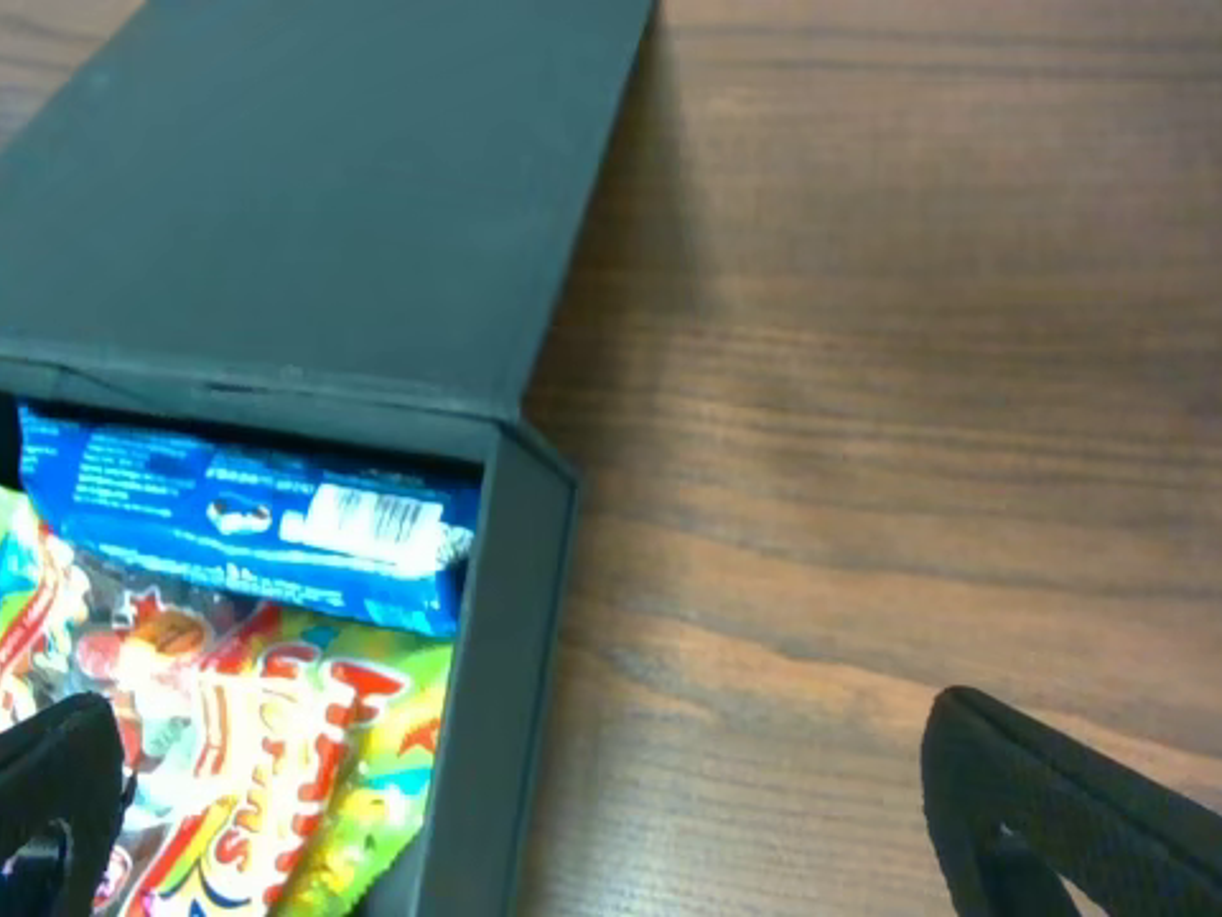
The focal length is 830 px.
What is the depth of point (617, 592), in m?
0.241
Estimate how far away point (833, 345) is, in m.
0.238
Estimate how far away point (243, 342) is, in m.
0.196
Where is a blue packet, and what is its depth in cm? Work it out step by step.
Pixel: (332, 536)
Endpoints: (225, 589), (251, 449)
Apparent size = sqrt((251 - 225)**2 + (589 - 449)**2) = 142 px
Real size ~ 4.0 cm
Distance = focal length * real size / apparent size = 830 * 4.0 / 142 = 23.4 cm
